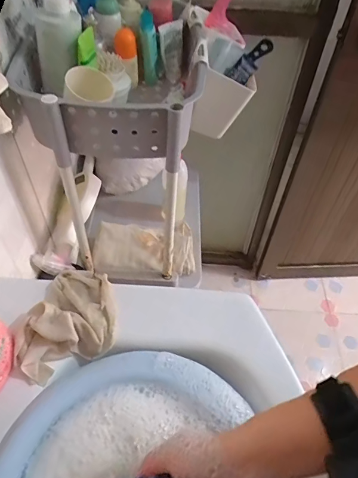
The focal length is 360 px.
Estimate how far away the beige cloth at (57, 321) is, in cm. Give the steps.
Edges: (105, 275), (32, 380)
True span ~ 16.6 cm
Span in pixels = sqrt((105 - 32)**2 + (380 - 275)**2) = 128 px
Depth = focal length * true span / span in pixels = 360 * 16.6 / 128 = 46.7 cm
